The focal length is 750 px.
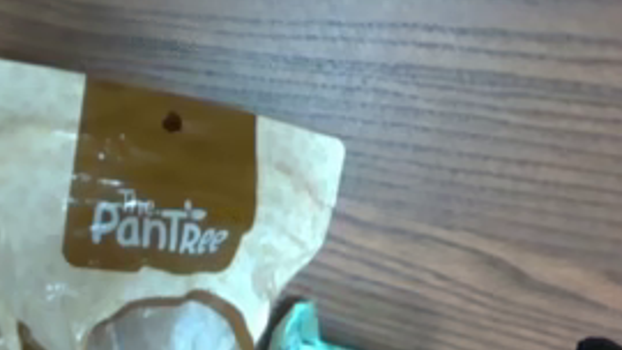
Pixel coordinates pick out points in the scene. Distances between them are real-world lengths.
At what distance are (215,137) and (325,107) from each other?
0.056 meters

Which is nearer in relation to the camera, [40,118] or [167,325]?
[40,118]

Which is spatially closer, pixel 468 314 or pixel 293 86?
pixel 293 86

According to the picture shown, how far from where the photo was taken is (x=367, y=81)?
0.310 metres

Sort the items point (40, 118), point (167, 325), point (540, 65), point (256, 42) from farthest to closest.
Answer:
1. point (540, 65)
2. point (256, 42)
3. point (167, 325)
4. point (40, 118)

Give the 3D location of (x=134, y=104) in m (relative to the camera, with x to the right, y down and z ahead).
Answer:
(-0.062, -0.025, 0.258)

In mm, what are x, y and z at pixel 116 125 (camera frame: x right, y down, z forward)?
(-67, -17, 251)

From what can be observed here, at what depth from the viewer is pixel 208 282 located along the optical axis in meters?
0.270

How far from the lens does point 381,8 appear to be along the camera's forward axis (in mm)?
307

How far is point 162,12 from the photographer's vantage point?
289 mm

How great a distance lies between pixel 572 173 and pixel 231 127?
0.491 ft

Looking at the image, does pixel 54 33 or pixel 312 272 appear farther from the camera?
pixel 312 272

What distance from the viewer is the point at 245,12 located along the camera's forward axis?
29.6 cm

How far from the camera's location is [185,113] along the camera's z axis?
0.881ft

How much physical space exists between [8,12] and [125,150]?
0.272ft

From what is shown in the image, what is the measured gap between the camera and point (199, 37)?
294 mm

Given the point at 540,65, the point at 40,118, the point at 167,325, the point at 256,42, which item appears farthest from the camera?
the point at 540,65

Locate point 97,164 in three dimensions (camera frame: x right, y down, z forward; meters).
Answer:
(-0.071, -0.003, 0.244)

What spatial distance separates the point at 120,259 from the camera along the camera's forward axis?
0.796 ft

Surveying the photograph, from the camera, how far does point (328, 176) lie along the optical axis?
0.308 metres

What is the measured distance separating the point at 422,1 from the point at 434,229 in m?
0.094

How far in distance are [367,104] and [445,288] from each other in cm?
8.4

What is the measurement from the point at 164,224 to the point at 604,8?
0.676ft
